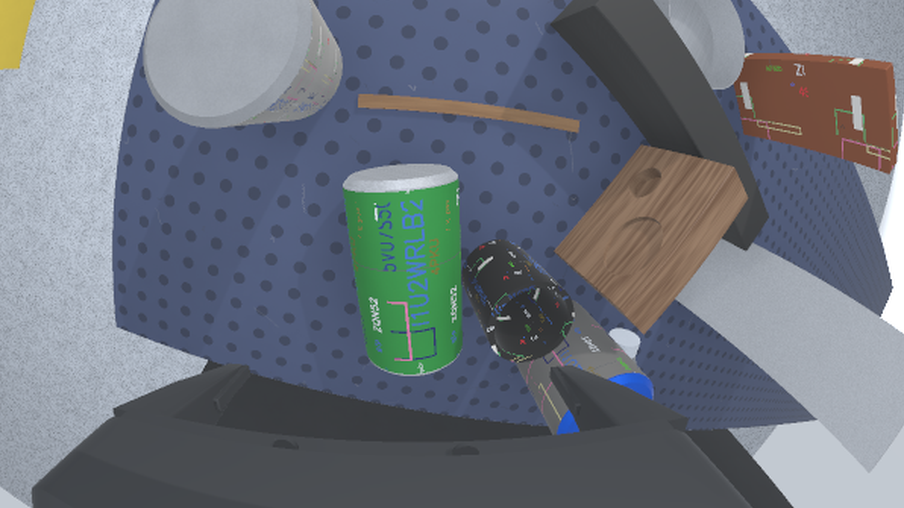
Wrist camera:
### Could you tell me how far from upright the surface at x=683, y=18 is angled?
90°

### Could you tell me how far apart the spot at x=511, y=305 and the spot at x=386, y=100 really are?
169 mm

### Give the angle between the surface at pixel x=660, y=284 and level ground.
1°

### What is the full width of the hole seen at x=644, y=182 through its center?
28 mm

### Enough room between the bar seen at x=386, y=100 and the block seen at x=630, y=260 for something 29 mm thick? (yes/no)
Yes

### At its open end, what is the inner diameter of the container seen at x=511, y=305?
47 mm

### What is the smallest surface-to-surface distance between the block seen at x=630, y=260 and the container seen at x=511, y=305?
21 mm

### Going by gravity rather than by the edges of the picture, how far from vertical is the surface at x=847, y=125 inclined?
0°

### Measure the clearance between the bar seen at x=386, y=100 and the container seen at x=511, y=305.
84 mm

